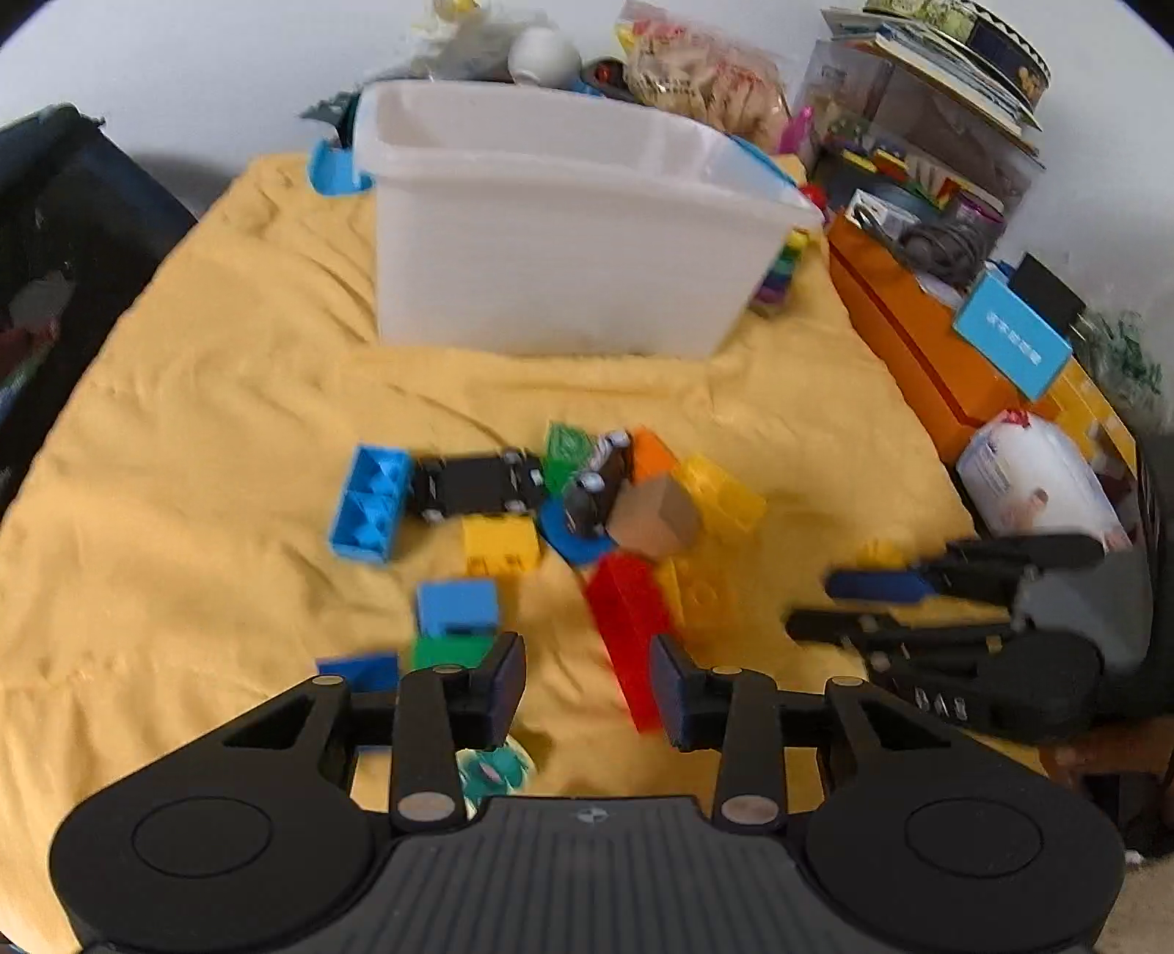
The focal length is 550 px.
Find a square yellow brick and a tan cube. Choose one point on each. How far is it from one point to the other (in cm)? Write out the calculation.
Square yellow brick: pixel (499, 544), depth: about 22.3 cm
Tan cube: pixel (654, 521), depth: about 23.2 cm
Gap in the image plane: about 6.5 cm
Depth gap = 23.2 - 22.3 = 0.9 cm
Straight-line distance = sqrt(gap in the image plane^2 + depth gap^2) = sqrt(6.5^2 + 0.9^2) = 6.6 cm
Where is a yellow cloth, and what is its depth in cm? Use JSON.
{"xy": [173, 584], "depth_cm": 17.6}
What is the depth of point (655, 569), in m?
0.229
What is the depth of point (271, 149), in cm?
59.4
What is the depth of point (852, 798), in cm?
5.8
